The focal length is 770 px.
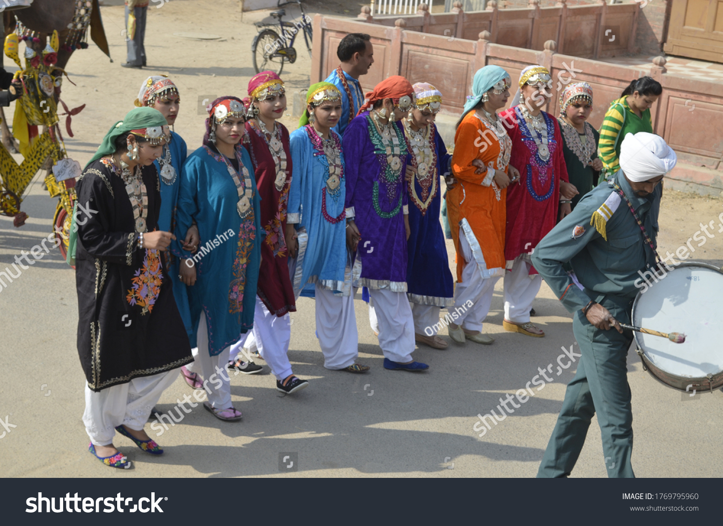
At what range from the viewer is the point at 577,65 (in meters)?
9.84

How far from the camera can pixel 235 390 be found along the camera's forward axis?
4.88 metres

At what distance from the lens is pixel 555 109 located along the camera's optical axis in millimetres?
10445

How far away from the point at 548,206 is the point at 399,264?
1400mm

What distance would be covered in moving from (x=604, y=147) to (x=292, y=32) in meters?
9.06

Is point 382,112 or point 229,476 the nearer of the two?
point 229,476

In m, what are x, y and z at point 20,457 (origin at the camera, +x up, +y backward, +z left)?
(-1.01, -3.98, 1.77)

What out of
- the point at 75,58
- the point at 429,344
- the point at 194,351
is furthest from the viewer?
the point at 75,58

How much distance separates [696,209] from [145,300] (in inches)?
283

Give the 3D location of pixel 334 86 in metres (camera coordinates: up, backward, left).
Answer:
(1.09, -4.75, 0.17)

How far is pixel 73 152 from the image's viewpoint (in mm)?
9203

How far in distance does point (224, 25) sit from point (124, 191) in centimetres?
1519

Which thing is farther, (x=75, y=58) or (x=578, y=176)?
(x=75, y=58)

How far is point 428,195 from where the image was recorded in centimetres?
533

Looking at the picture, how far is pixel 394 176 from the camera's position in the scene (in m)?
5.07

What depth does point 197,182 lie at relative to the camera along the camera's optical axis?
164 inches

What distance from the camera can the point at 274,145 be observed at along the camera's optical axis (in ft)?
15.4

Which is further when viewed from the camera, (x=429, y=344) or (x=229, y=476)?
(x=429, y=344)

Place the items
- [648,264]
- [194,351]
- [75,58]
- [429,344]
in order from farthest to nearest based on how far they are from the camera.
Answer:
[75,58], [429,344], [194,351], [648,264]

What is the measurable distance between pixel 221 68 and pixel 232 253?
35.2 feet

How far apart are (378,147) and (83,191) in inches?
79.5

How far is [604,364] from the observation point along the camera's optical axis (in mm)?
3529

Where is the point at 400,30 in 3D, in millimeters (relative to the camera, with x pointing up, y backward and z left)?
(3337, -10977, -563)
